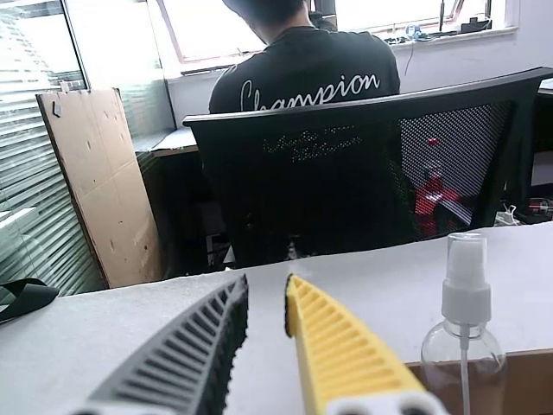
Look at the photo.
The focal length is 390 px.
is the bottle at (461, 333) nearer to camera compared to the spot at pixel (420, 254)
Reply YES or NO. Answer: YES.
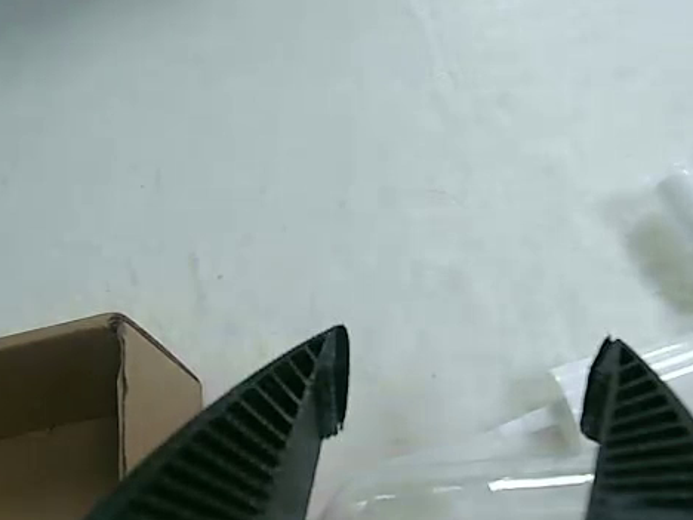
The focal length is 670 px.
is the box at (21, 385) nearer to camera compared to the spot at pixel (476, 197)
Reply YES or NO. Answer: YES.
